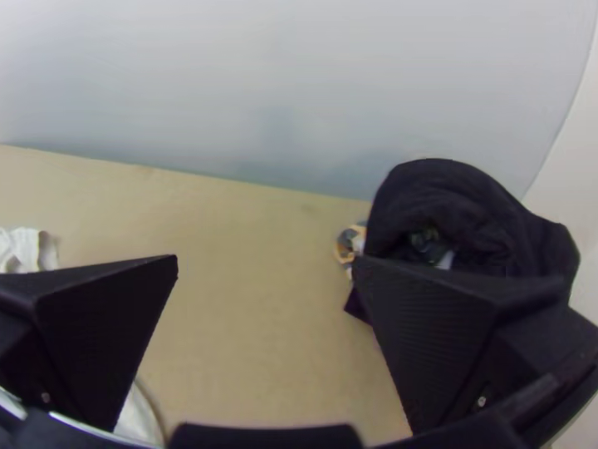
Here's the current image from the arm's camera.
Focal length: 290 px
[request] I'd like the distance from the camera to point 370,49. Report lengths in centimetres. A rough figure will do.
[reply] 36 centimetres from the camera.
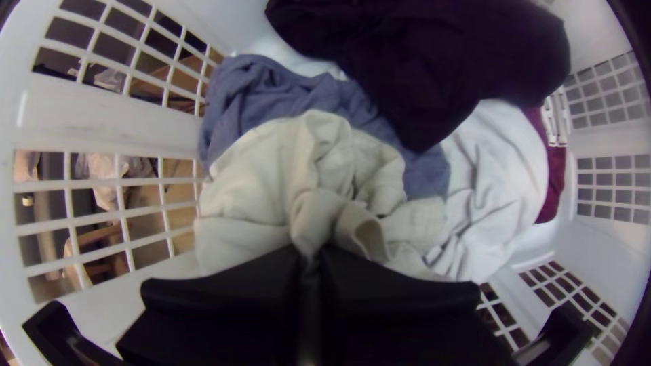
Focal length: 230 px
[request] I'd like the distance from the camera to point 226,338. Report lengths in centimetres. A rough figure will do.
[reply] 3 centimetres from the camera.
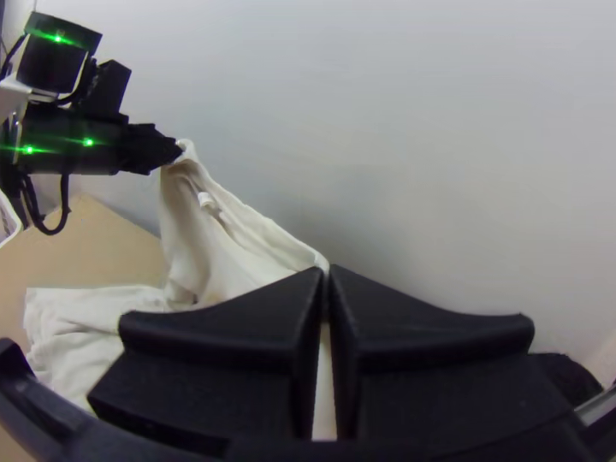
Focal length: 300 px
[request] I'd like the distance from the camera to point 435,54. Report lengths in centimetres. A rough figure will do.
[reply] 29 centimetres from the camera.
